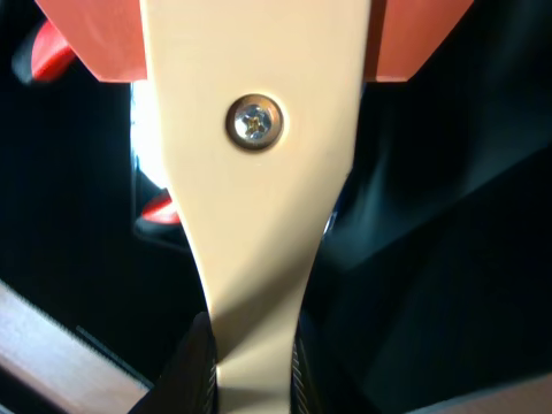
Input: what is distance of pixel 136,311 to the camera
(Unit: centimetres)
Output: 13.7 centimetres or so.
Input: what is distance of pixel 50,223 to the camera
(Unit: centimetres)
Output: 13.4 centimetres or so.
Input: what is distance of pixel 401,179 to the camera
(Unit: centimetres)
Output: 14.8 centimetres or so.
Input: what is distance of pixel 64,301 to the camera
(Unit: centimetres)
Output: 12.0 centimetres or so.
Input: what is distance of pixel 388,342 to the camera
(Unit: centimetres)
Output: 12.5 centimetres or so.
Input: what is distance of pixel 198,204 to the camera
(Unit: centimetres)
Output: 6.4 centimetres or so.
